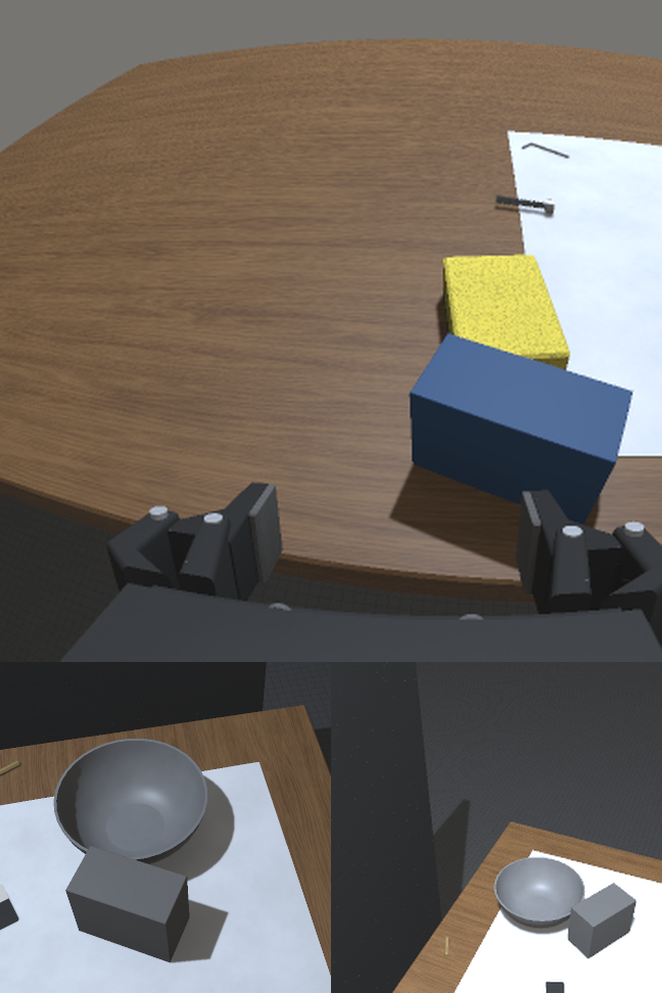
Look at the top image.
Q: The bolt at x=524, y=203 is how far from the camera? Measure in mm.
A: roughly 422 millimetres
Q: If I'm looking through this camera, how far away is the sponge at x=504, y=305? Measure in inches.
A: roughly 11.6 inches
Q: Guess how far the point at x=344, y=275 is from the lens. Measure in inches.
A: roughly 15.3 inches
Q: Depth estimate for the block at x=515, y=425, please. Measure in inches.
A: roughly 7.9 inches
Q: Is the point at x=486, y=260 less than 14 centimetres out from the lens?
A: no
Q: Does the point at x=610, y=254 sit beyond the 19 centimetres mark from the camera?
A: yes
